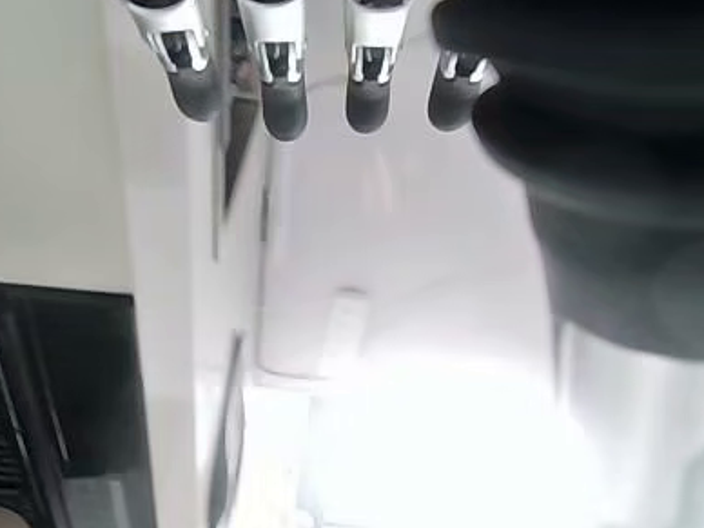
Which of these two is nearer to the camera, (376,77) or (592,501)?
(592,501)

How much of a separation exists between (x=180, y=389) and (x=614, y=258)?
1.320 feet

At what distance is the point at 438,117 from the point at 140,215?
0.753ft

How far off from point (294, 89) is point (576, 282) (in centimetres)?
11.4

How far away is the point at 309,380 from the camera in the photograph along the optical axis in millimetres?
1222

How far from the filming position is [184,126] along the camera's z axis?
30.0 cm

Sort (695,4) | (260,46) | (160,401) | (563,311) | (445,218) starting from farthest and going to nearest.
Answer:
(445,218), (160,401), (260,46), (563,311), (695,4)

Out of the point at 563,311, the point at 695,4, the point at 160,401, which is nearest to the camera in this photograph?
the point at 695,4

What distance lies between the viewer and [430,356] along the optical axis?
3.864 ft

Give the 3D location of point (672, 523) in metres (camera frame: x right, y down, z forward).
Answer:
(0.046, 0.037, 0.082)

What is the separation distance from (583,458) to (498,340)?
1.102 meters

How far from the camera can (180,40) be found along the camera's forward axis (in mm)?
136

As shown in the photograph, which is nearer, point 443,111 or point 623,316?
point 623,316

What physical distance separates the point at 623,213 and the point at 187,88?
0.133 m

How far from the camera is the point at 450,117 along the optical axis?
0.164 meters

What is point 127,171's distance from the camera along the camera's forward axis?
1.062ft

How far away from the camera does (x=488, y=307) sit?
1093 millimetres

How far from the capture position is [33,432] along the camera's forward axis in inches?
20.76

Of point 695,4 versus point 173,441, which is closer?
point 695,4

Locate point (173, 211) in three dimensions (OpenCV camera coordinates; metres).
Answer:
(-0.106, -0.031, 0.333)

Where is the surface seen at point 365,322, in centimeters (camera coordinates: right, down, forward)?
(2.3, 11.3, 109.6)

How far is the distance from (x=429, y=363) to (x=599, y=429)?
3.732 ft

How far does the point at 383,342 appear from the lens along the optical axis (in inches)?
45.61
